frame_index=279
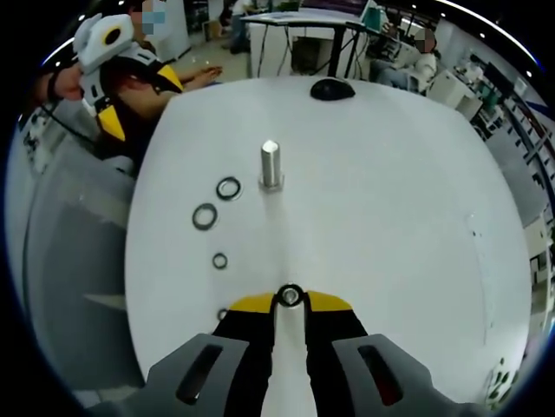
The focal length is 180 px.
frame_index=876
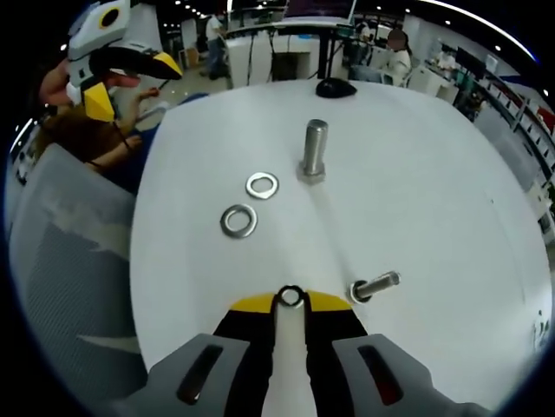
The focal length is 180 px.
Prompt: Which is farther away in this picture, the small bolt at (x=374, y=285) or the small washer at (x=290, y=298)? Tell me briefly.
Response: the small washer

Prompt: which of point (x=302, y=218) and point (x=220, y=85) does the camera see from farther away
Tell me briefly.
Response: Looks like point (x=220, y=85).

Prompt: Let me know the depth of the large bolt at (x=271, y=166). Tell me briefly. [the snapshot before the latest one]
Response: The camera is 7.5 inches from the large bolt at (x=271, y=166).

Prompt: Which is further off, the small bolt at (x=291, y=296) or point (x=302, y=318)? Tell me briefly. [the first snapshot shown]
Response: My answer is point (x=302, y=318).

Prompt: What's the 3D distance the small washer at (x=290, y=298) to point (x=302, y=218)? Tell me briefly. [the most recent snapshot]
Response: It's about 2.9 inches.

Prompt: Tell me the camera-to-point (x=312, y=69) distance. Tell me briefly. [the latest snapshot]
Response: I'd estimate 59.6 inches.

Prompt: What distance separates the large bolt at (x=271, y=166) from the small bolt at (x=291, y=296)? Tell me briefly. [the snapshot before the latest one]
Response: Best guess: 5.2 inches.

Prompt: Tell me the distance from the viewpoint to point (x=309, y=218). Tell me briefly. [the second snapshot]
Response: 6.9 inches.

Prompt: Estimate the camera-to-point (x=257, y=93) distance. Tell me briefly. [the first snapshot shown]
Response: Looks like 13.2 inches.

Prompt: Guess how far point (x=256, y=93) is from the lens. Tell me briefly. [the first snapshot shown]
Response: About 13.3 inches.

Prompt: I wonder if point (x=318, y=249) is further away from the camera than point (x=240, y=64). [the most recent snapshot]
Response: No.

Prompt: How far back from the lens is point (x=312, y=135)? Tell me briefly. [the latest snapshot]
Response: Approximately 6.0 inches.

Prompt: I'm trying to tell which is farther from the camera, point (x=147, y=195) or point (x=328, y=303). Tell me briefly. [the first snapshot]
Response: Point (x=147, y=195) is more distant.

